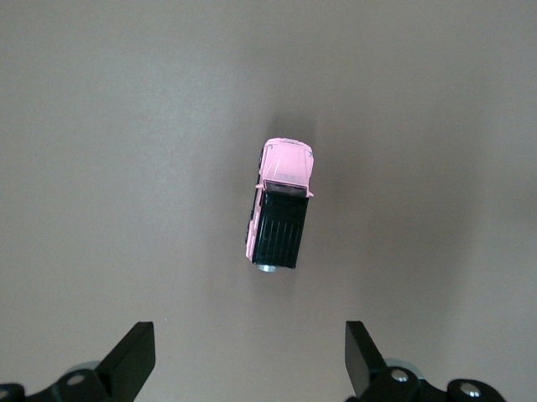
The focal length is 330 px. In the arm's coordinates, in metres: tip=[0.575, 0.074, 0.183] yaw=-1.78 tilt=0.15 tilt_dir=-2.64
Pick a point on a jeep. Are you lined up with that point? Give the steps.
Jeep: at (279, 205)
Going straight down, the gripper lands at: (244, 228)
Offset right in the picture ≈ 0.033 m
Offset up in the picture ≈ 0.033 m
Picture right, in the arm's axes = (cos(yaw), sin(yaw)) = (cos(-1.78), sin(-1.78)) = (-0.208, -0.978)
Picture up, in the arm's axes = (-sin(yaw), cos(yaw)) = (0.978, -0.208)
Move = offset right × picture right + offset up × picture up = 0.033 × (-0.208, -0.978) + 0.033 × (0.978, -0.208) = (0.025, -0.039) m
Target = tip + move = (0.575, 0.074) + (0.025, -0.039) = (0.600, 0.035) m
Distance to move = √(0.025² + (-0.039)²) = 0.046 m
Lined up (within 0.02 m)? 0.046 ≥ 0.02, so no
